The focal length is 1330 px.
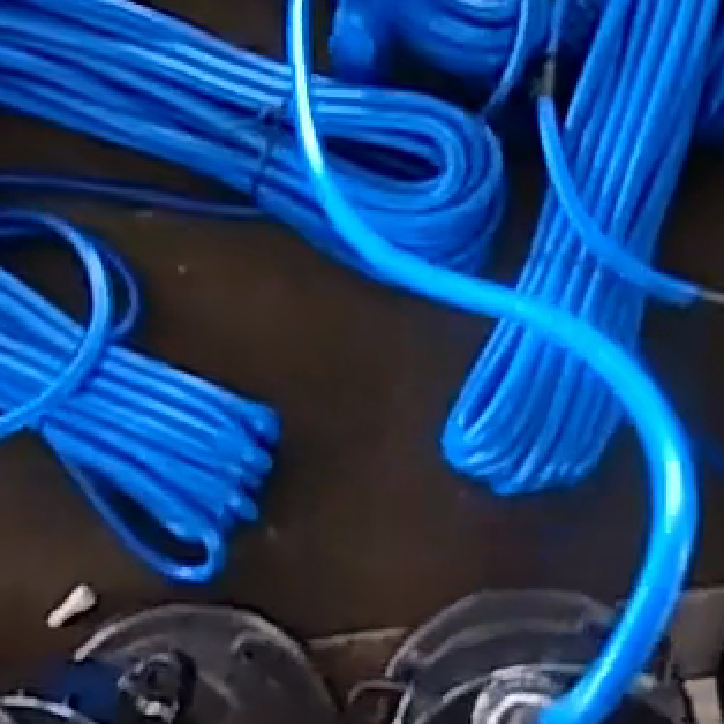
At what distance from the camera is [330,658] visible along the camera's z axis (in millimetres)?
533

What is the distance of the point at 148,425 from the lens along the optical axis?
1.740ft

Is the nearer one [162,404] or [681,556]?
[681,556]

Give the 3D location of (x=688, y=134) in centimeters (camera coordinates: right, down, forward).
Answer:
(12.8, -8.9, 52.5)

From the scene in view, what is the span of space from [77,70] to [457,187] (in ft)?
0.555

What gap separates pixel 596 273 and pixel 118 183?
20.9 cm

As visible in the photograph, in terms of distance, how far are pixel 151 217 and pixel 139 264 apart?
0.020 m

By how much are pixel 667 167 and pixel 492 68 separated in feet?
0.270

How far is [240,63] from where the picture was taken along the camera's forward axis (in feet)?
1.801

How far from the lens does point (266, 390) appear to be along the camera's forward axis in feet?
1.879

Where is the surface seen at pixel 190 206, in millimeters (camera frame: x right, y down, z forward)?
(-74, -67, 571)

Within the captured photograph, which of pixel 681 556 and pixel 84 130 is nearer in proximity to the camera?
pixel 681 556

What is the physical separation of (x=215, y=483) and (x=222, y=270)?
0.324ft

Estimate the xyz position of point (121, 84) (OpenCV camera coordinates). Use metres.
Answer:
(-0.100, -0.115, 0.553)

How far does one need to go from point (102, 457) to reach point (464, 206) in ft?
0.581

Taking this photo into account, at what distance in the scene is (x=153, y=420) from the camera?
1.736ft

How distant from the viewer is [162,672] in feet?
1.226

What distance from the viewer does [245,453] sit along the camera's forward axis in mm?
528

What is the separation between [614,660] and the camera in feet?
0.836

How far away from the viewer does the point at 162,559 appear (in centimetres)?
54.6
